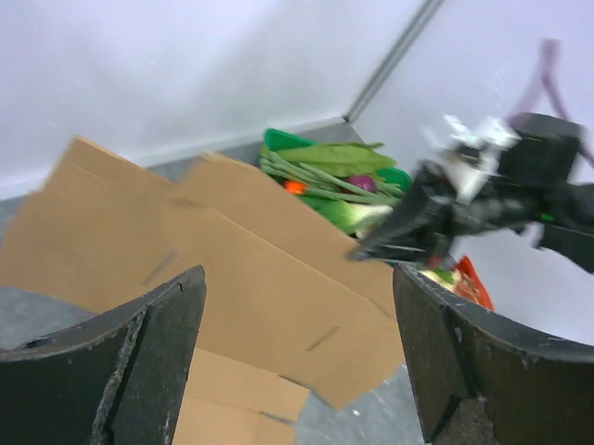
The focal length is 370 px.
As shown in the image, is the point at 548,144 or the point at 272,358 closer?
the point at 548,144

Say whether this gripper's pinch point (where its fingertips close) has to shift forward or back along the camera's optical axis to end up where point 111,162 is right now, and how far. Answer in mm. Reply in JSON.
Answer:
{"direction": "forward", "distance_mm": 138}

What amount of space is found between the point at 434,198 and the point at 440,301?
0.860 feet

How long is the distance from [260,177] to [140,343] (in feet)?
0.898

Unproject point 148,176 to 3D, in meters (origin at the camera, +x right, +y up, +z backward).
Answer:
(-0.130, 0.039, -0.304)

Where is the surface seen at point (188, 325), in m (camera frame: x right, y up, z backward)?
(-0.039, -0.035, -0.125)

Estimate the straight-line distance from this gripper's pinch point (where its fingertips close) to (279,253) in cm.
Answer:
24.9

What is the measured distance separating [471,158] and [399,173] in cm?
57.6

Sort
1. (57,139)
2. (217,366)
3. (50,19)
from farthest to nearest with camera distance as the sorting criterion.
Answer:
(57,139)
(217,366)
(50,19)

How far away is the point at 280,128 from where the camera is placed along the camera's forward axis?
2.907ft

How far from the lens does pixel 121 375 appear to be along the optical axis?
0.259 ft

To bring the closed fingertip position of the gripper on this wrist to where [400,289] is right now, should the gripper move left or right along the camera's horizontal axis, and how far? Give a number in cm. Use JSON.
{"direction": "right", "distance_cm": 3.8}

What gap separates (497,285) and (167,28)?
0.869 metres

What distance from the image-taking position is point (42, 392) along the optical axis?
2.18 inches

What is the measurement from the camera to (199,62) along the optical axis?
57.3 centimetres

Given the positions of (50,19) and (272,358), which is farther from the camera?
(272,358)

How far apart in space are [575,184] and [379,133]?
67.4 centimetres

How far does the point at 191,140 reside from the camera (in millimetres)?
722

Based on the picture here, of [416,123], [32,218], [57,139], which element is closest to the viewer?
[32,218]

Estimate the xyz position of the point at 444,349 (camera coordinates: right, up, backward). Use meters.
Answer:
(0.037, -0.033, -0.093)

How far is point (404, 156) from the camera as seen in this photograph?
961mm

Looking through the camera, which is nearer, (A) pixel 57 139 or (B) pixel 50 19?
(B) pixel 50 19

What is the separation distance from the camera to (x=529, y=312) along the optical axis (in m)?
0.847

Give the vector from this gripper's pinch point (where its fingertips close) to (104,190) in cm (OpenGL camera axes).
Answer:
(-15.8, 4.6, -14.3)

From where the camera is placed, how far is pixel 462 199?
13.39 inches

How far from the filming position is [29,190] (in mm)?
553

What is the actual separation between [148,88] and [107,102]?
6.4 cm
